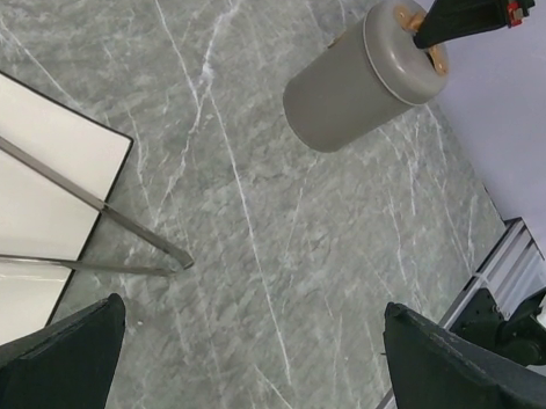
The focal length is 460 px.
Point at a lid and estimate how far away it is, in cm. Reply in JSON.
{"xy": [402, 67], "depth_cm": 42.5}
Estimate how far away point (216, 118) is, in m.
0.494
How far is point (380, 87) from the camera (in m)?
0.443
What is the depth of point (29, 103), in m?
0.377
